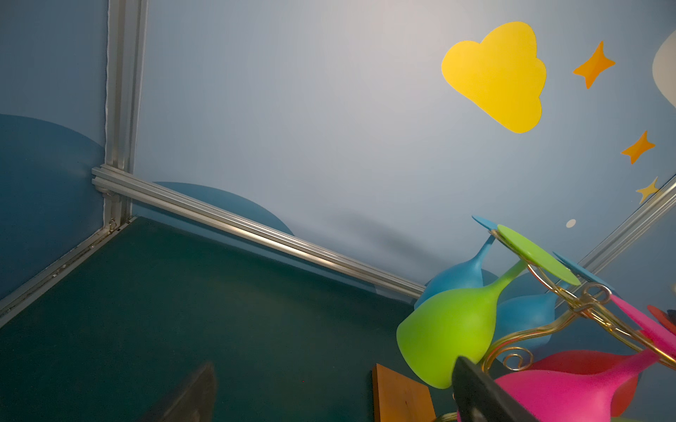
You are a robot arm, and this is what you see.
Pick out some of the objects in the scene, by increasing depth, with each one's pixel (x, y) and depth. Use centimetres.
1. pink wine glass: [550, 396], 17.9 cm
2. brown wooden board: [398, 397], 40.5 cm

